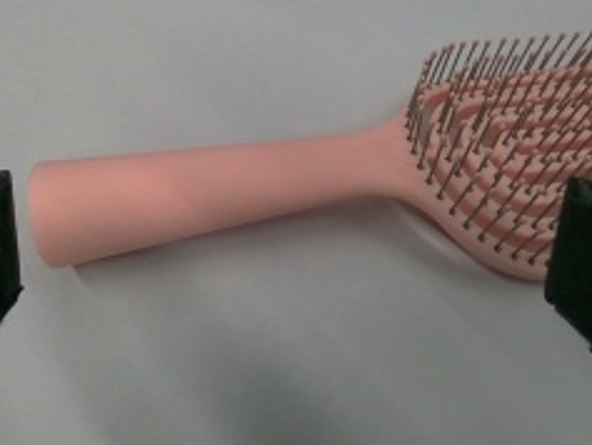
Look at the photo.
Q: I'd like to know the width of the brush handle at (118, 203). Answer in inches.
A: About 0.9 inches, judging by the image.
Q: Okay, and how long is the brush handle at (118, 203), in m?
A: close to 0.101 metres
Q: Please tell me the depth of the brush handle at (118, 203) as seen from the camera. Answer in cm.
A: Around 14.5 centimetres.
